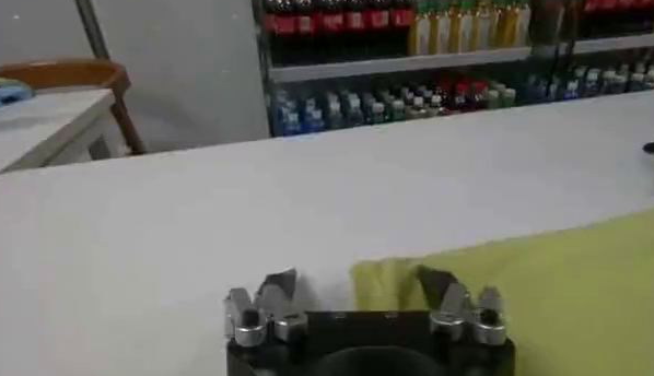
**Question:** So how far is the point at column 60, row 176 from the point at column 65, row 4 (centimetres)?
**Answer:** 143.5 centimetres

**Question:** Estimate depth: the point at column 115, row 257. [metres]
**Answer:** 0.264 metres

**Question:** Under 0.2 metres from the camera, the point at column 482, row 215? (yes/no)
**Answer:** no

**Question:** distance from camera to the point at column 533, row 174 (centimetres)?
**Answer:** 32.9 centimetres

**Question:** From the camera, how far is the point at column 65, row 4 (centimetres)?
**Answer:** 141.5 centimetres

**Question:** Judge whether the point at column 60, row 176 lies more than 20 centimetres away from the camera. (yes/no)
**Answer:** yes

